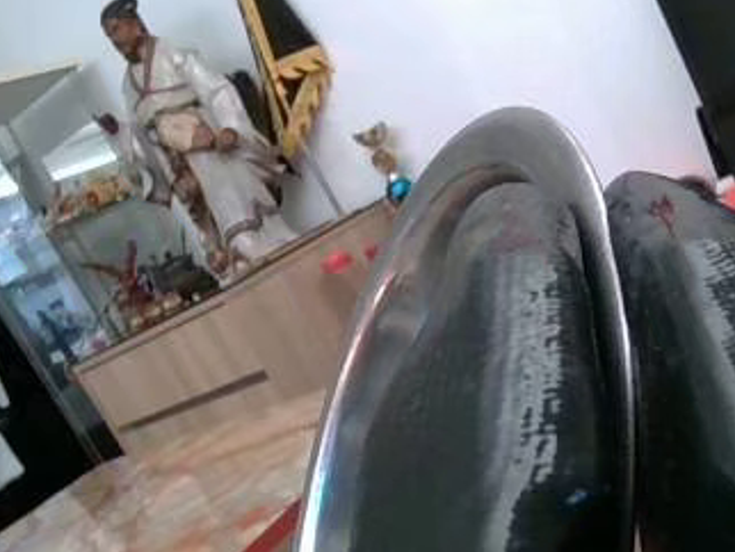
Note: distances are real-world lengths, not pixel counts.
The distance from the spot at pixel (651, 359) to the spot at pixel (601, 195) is 2 cm.
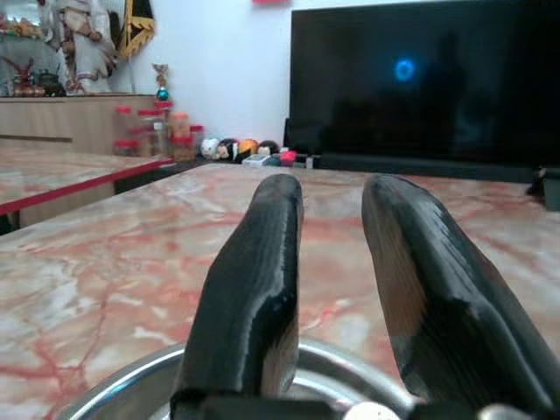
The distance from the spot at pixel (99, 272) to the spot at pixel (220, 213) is 22 cm.
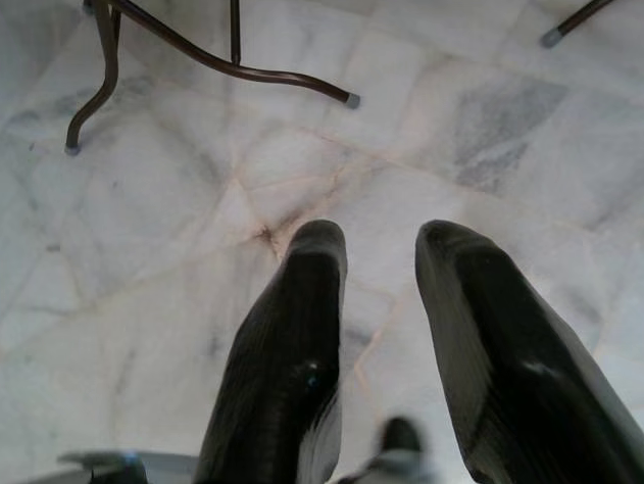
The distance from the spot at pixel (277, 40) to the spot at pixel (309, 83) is 23 cm.
